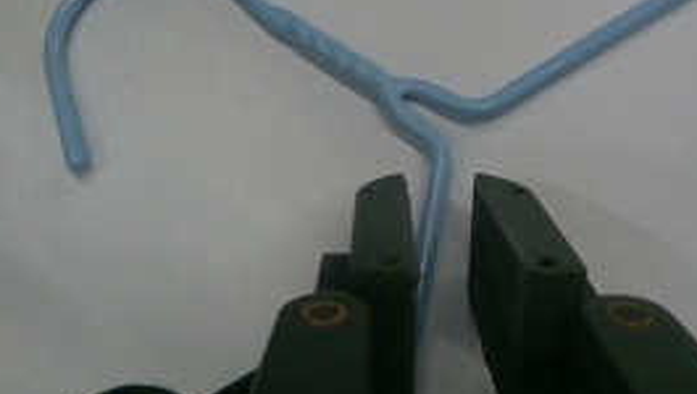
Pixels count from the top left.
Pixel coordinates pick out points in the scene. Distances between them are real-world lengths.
how far between the point at (145, 348) and the point at (553, 101)
Answer:
98 millimeters.
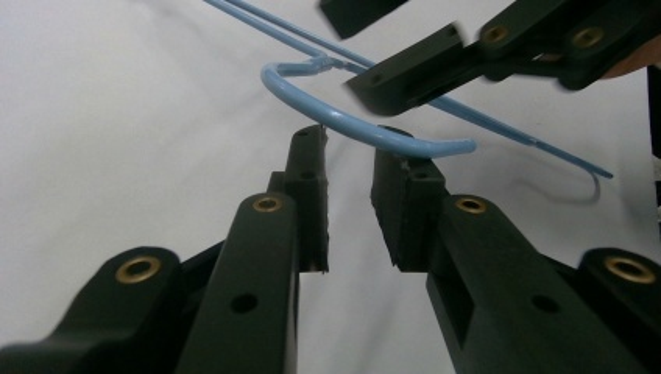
how far between the point at (186, 112) and the point at (459, 332)
Answer:
174 millimeters.
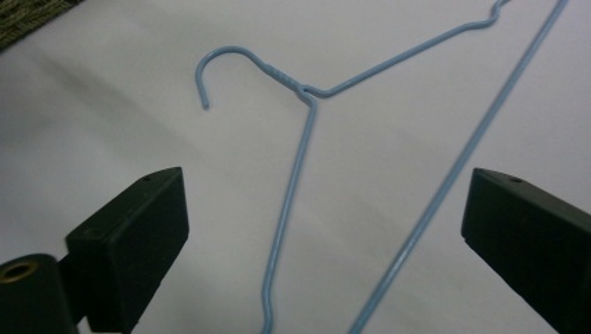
how far between the point at (474, 305) and the point at (191, 38)
Answer:
272 millimeters.
